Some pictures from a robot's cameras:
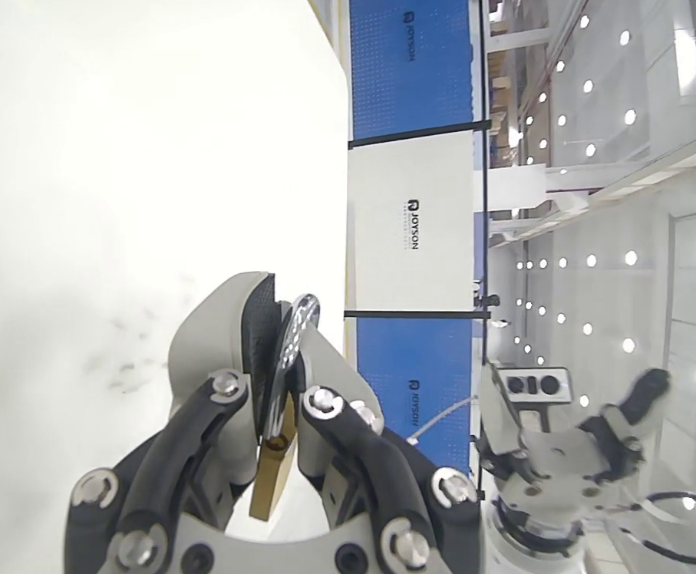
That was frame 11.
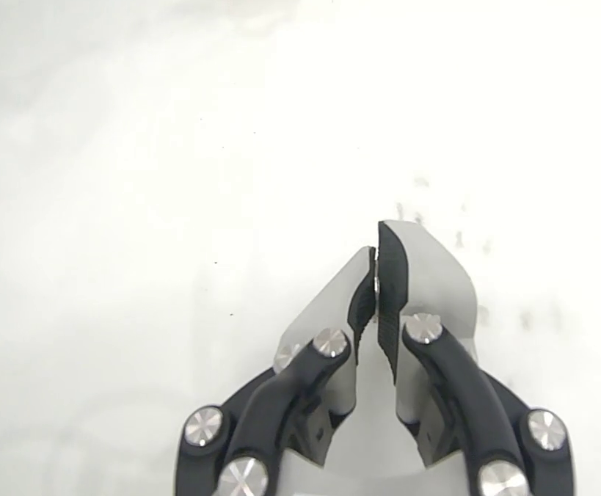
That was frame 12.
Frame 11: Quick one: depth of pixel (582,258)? The depth is 5.48m.
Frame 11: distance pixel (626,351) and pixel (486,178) Estimated: 3.63m.
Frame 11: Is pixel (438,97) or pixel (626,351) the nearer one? Going with pixel (438,97).
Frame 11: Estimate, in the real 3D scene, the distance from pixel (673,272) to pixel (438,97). 3.75m or so.
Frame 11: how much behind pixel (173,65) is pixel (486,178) Something like 2.75m.
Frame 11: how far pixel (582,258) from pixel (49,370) Straight line: 6.29m.
